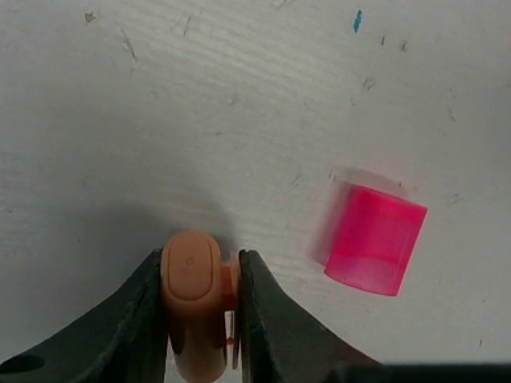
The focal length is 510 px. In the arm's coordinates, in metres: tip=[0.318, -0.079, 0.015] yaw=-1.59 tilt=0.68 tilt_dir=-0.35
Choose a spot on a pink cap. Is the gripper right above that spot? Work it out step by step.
Pink cap: pixel (378, 230)
Spot straight below the gripper: (213, 260)
Error right in the picture ≈ 0.050 m
Error up in the picture ≈ 0.008 m
Picture right, in the arm's axes = (cos(yaw), sin(yaw)) = (cos(-1.59), sin(-1.59)) = (-0.019, -1.000)
Picture up, in the arm's axes = (-sin(yaw), cos(yaw)) = (1.000, -0.019)
Move = error right * picture right + error up * picture up = 0.050 * (-0.019, -1.000) + 0.008 * (1.000, -0.019) = (0.007, -0.050) m
Target = tip + move = (0.318, -0.079) + (0.007, -0.050) = (0.325, -0.129) m
Length of the move = sqrt(0.007^2 + (-0.050)^2) = 0.050 m
Lined up (within 0.02 m)? 0.050 >= 0.02, so no
